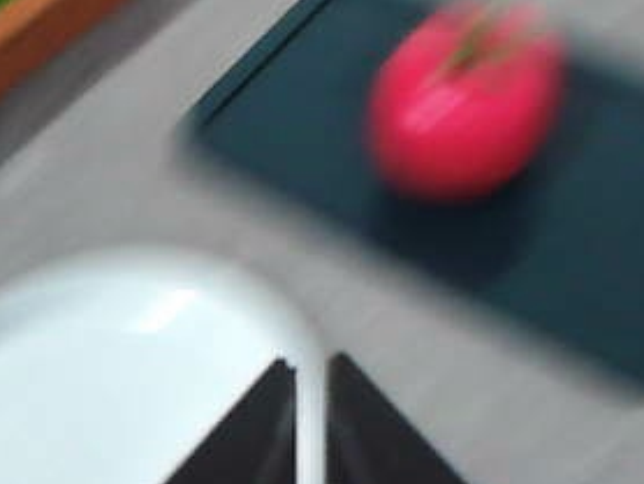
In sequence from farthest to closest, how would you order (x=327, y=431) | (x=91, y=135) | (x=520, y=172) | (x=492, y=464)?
(x=91, y=135)
(x=520, y=172)
(x=492, y=464)
(x=327, y=431)

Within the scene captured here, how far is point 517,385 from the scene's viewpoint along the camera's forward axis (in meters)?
0.43

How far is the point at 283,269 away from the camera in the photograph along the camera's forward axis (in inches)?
18.51

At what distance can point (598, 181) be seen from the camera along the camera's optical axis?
48.2 cm

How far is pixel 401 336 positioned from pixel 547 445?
7.3 centimetres

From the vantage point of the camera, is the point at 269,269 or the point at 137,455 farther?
the point at 269,269

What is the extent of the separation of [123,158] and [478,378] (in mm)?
207

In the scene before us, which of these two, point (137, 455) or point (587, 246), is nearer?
point (137, 455)

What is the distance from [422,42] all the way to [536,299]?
0.12m

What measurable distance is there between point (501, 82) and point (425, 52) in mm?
36

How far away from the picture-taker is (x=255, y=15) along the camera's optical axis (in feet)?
1.88

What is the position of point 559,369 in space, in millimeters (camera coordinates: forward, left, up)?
(431, -96, -51)

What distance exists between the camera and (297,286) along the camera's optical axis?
464 millimetres

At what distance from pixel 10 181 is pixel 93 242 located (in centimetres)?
6.1

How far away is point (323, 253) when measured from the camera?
0.47 metres

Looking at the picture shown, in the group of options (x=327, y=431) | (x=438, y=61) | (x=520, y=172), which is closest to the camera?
(x=327, y=431)

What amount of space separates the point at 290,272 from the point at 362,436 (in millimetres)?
367

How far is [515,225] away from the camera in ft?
1.54

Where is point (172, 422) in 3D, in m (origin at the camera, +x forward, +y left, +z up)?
(0.425, 0.060, -0.072)

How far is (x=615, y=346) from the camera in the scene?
1.405 feet

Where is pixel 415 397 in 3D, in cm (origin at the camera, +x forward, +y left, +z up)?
(42.8, -3.8, -6.2)

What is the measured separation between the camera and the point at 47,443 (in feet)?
1.39

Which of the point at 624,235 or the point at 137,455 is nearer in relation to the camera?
the point at 137,455
